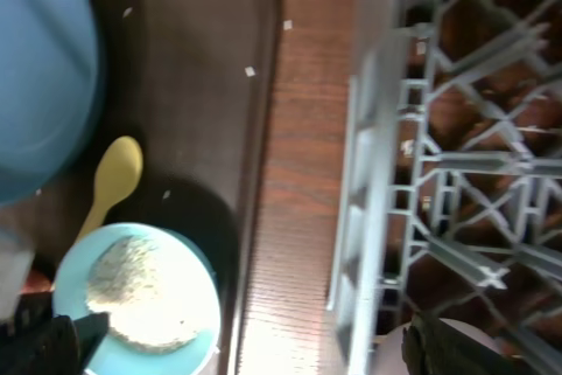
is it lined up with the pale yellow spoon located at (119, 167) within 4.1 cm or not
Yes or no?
No
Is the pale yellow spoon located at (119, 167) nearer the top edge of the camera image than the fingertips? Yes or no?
Yes.
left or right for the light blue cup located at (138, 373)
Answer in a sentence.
With the gripper as reference, the light blue cup located at (138, 373) sits to the left.
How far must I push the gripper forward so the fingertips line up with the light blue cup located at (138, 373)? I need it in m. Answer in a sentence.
In the pointing direction, the distance still to close between the jaws and the light blue cup located at (138, 373) is 0.129 m.
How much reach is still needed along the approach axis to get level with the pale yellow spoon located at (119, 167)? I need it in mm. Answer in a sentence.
Counting only the direction the gripper points, the pale yellow spoon located at (119, 167) is ahead of the jaw tips by 198 mm.
